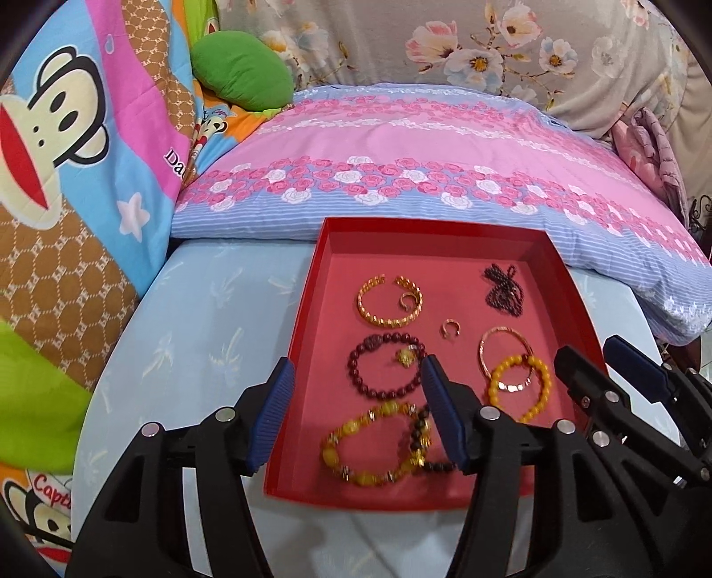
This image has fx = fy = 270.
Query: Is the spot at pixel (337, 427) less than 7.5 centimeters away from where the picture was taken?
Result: No.
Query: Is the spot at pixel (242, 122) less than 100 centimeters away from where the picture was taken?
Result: Yes.
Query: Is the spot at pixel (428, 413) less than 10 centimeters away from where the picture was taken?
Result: No.
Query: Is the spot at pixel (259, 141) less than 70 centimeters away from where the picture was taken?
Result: Yes.
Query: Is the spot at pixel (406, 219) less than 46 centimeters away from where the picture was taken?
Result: Yes.
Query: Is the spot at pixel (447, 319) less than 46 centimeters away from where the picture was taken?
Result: Yes.
